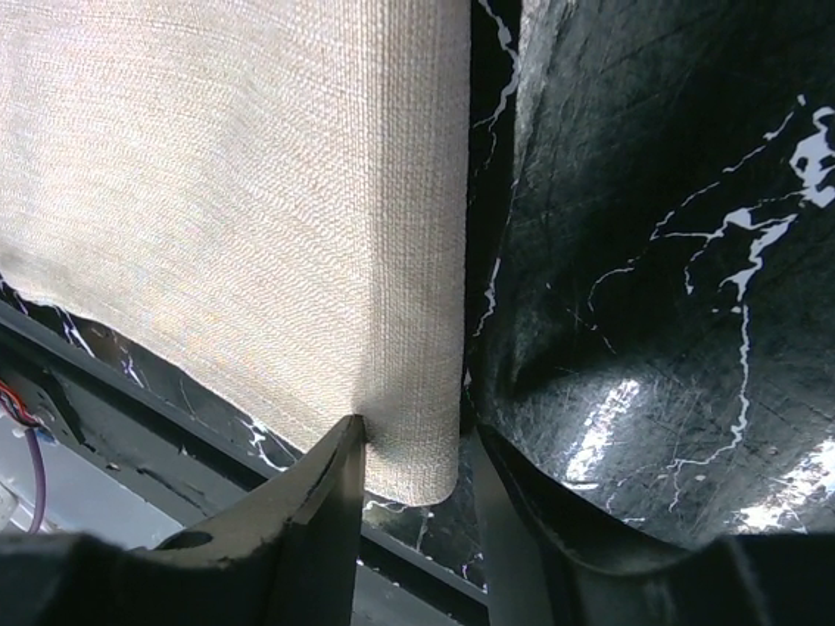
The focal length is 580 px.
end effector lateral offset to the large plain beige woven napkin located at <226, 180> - 0.045 m to the left
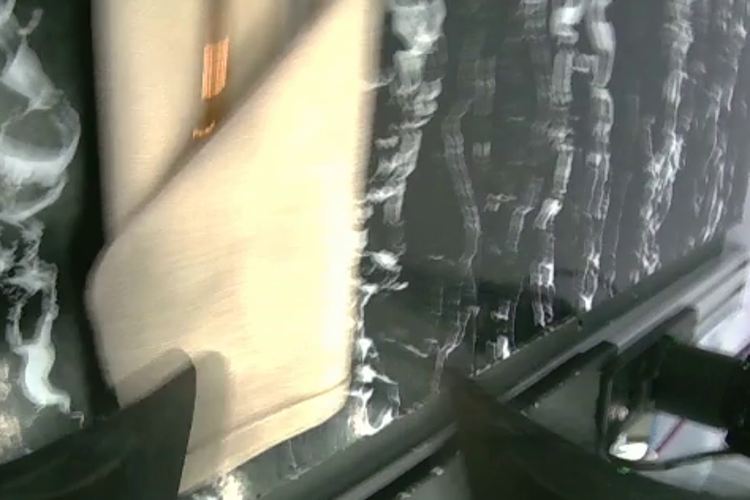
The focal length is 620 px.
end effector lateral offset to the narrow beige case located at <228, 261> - 0.028 m to the left
